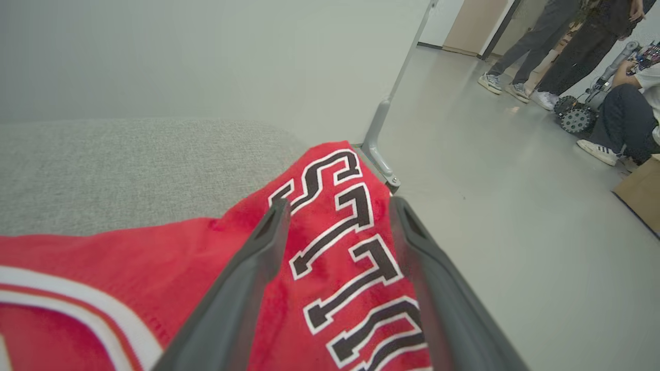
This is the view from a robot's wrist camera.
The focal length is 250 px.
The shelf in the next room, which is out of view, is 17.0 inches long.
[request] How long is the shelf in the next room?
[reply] 17.0 inches
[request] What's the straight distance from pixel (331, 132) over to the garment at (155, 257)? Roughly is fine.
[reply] 69 cm
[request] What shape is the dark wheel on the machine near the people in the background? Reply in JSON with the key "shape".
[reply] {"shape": "round"}
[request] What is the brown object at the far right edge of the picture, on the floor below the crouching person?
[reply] A cardboard box
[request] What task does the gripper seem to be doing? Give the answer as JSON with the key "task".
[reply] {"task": "handling a piece of fabric"}
